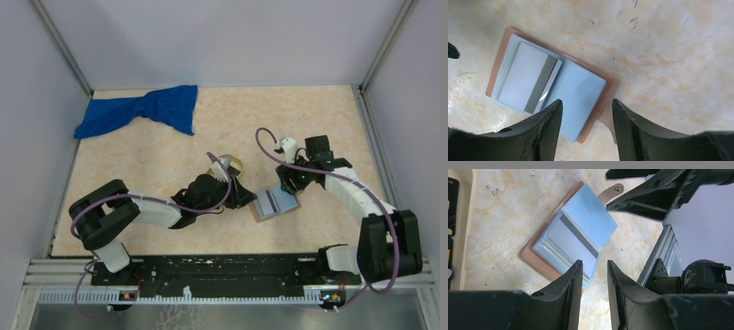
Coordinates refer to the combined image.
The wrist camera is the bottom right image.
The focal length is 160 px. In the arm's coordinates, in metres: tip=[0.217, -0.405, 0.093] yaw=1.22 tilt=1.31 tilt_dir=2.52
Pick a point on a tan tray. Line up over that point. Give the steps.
Tan tray: at (468, 229)
Where the gripper would land: (553, 272)
Error right in the picture ≈ -0.094 m
Error up in the picture ≈ 0.027 m
Picture right, in the arm's axes = (cos(yaw), sin(yaw)) = (cos(1.22), sin(1.22)) = (0.344, 0.939)
Picture up, in the arm's axes = (-sin(yaw), cos(yaw)) = (-0.939, 0.344)
Move = error right × picture right + error up × picture up = -0.094 × (0.344, 0.939) + 0.027 × (-0.939, 0.344) = (-0.058, -0.079) m
Target = tip + move = (0.217, -0.405) + (-0.058, -0.079) = (0.159, -0.484) m
Distance to move = √((-0.058)² + (-0.079)²) = 0.098 m
Lined up before moving (within 0.02 m)? 0.098 ≥ 0.02, so no
